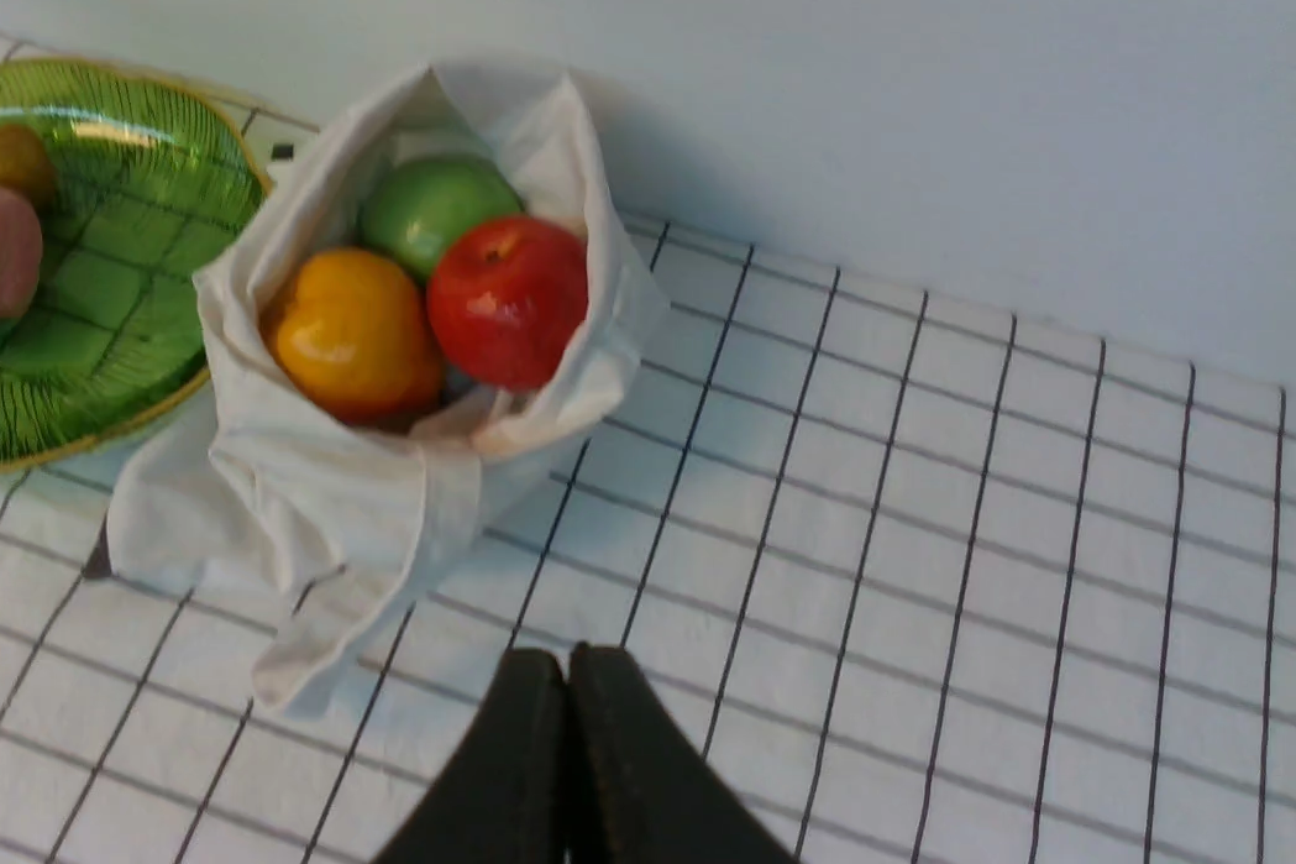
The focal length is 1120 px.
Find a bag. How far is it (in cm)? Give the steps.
Position in the image: (277, 501)
Edge pixels: (166, 589), (596, 135)
Size in the image = √((596 − 166)² + (589 − 135)²) = 625 px
True size ≈ 27.7 cm
Distance from the camera = focal length × true size / size in the image = 1120 × 27.7 / 625 = 49.6 cm
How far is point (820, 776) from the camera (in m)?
0.495
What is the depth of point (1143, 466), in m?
0.571
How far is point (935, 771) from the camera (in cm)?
49.8
